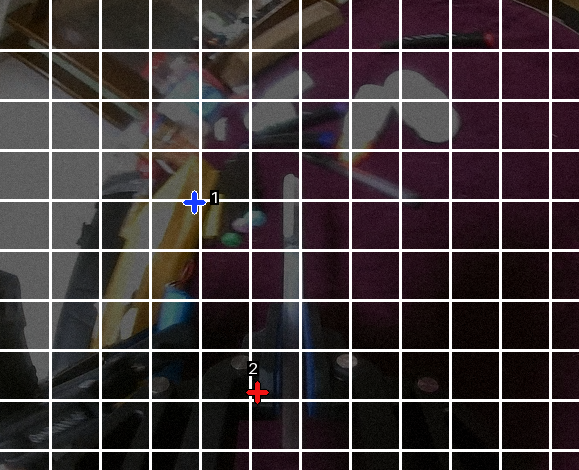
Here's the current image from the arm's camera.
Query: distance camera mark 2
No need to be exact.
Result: about 0.07 metres
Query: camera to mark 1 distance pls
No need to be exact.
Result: about 0.31 metres
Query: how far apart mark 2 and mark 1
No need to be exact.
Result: about 0.27 metres
